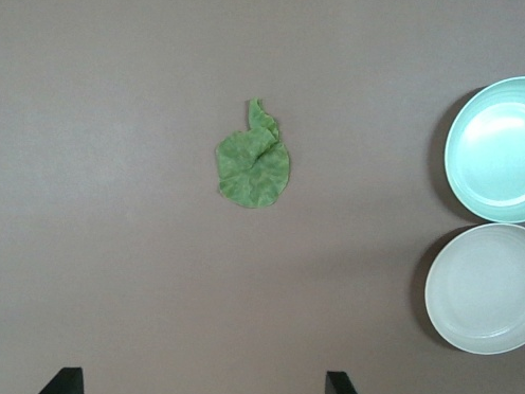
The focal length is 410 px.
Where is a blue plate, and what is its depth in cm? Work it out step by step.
Position in the image: (506, 142)
Edges: (505, 79), (505, 221)
Size in pixels = 221 - 79 = 142 px
True size ~ 19.4 cm
Distance from the camera = focal length * true size / size in pixels = 410 * 19.4 / 142 = 56.0 cm
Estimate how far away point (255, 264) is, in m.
0.61
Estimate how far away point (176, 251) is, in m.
0.61
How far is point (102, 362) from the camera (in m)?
0.64
